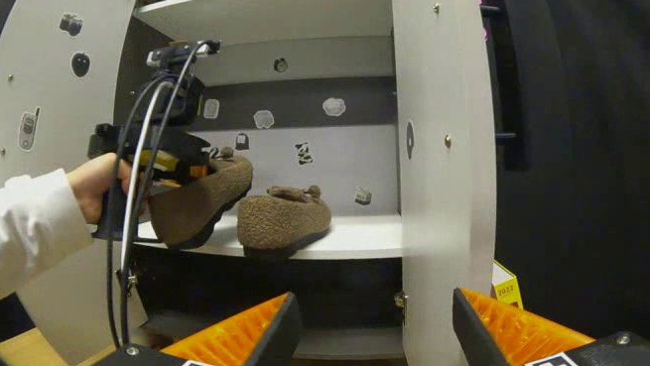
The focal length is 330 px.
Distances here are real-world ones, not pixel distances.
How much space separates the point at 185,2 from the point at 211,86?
0.307 metres

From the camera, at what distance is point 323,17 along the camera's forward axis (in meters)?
0.550

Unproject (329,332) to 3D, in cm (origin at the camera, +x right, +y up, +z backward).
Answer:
(-0.1, -32.2, -53.9)

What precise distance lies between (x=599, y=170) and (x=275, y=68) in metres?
0.960

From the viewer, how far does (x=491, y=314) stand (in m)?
0.115

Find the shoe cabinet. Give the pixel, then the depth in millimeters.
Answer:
(271, 8), 499 millimeters

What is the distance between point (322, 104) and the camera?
0.707 metres

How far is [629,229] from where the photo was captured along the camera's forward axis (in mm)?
546

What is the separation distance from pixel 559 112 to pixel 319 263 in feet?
2.808

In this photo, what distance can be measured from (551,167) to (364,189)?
22.93 inches

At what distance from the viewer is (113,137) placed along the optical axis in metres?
0.287

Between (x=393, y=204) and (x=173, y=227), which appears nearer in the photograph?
(x=173, y=227)

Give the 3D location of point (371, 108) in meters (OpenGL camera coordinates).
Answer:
(0.105, 0.192, -0.695)

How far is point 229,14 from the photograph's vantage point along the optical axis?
0.509 metres

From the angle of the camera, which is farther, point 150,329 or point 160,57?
point 150,329

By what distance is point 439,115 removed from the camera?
197mm

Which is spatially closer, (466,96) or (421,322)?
(466,96)

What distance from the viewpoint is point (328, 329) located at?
0.550 m

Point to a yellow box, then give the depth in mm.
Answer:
(507,286), 459 mm
